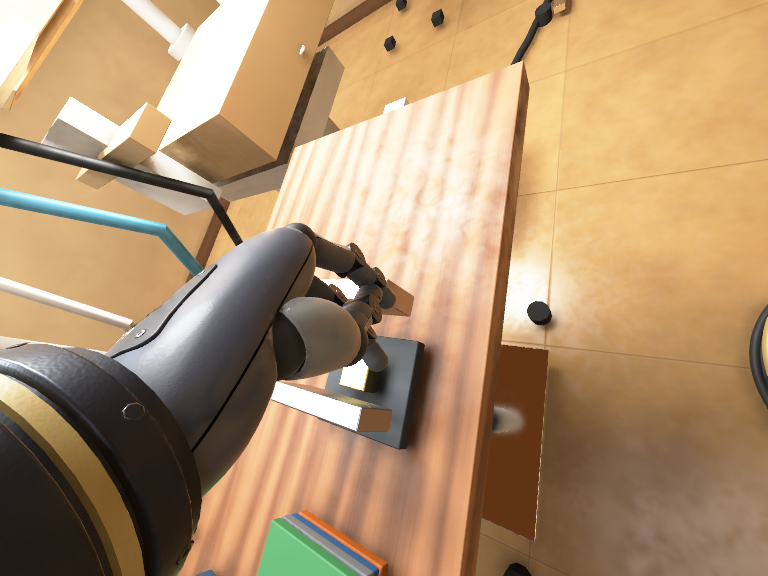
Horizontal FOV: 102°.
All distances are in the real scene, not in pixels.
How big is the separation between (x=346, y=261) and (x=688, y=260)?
116.7 centimetres

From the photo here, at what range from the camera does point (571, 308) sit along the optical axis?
3.367 ft

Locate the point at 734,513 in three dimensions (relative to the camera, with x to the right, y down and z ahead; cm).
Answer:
(79.5, 51.1, 70.6)

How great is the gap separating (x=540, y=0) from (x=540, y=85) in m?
0.580

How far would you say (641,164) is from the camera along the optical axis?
1058 mm

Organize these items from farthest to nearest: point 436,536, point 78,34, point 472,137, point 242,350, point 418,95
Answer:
point 78,34 > point 418,95 > point 472,137 > point 436,536 > point 242,350

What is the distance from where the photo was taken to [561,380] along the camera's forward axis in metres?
0.973

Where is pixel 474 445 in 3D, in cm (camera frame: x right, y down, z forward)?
(9.2, 16.0, 31.7)

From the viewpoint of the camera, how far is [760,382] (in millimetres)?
684

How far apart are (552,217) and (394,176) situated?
0.890 metres

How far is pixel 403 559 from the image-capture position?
1.039 feet

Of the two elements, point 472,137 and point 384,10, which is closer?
point 472,137

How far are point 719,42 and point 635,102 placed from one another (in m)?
0.277

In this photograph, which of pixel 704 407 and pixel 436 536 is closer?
pixel 436 536

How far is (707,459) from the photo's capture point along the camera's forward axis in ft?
2.476

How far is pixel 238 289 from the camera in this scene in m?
0.091

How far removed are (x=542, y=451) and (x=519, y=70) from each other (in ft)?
2.989

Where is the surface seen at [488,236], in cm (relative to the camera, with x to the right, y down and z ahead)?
(13.0, -6.4, 38.8)

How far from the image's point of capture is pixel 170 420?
6.2 cm

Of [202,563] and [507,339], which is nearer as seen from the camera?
[202,563]

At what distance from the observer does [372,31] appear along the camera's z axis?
244.8cm

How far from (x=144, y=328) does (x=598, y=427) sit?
111.9 centimetres

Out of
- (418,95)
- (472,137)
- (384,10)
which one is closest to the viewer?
(472,137)
